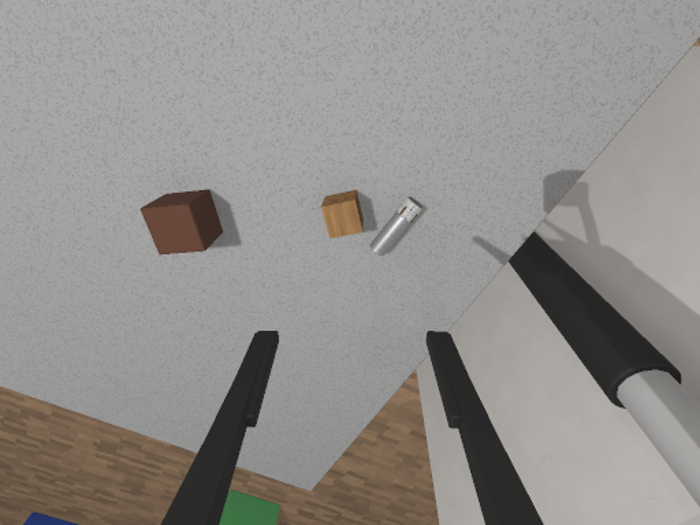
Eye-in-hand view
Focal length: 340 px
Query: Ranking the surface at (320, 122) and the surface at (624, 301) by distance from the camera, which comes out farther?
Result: The surface at (624, 301).
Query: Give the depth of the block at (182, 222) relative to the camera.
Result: 13.7 inches.
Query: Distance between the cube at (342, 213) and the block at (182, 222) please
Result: 6.4 inches.
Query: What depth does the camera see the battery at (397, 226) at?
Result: 14.6 inches.
